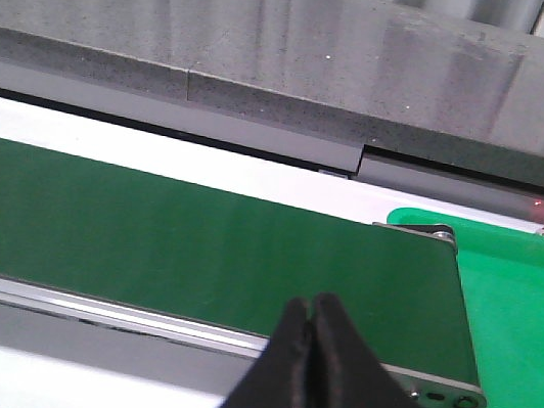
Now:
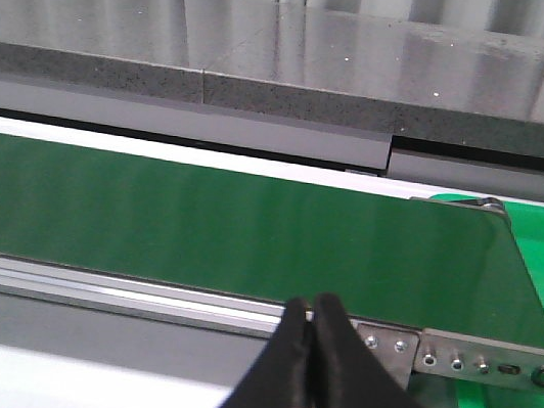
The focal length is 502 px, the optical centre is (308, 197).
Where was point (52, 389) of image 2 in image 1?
[49, 390]
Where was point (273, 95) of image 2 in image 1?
[254, 98]
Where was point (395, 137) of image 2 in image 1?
[366, 146]
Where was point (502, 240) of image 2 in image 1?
[445, 271]
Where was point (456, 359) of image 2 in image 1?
hidden
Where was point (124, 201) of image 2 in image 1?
[113, 220]
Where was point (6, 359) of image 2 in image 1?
[7, 360]
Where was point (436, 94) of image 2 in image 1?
[407, 107]
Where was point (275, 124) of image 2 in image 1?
[255, 123]
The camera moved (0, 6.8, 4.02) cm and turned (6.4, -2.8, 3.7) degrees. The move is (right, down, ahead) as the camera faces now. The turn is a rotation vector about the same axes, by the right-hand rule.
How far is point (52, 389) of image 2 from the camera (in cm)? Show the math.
Match in image 1: (49, 390)
Lens distortion: small
Without the rotation = (49, 390) rotated by (-6.4, 2.8, -3.7) degrees = (82, 468)
Shift in y = 468 − 389 = 79 px
Pixels from centre = 468 − 197 = 271 px
Depth = (focal length × move down − pixels from centre × move ahead) ÷ shift = (502 × 6.8 − 271 × 4.02) ÷ 79 = (3413.6 − 1089.42) ÷ 79 = 2324.18 ÷ 79 = 29.4 cm
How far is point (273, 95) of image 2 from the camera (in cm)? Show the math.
Match in image 1: (254, 98)
Lens distortion: small
Without the rotation = (254, 98) rotated by (-6.4, 2.8, -3.7) degrees = (275, 158)
Shift in y = 158 − 95 = 63 px
Pixels from centre = 158 − 197 = -39 px
Depth = (focal length × move down − pixels from centre × move ahead) ÷ shift = (502 × 6.8 − (-39) × 4.02) ÷ 63 = (3413.6 − (-156.78)) ÷ 63 = 3570.38 ÷ 63 = 56.7 cm
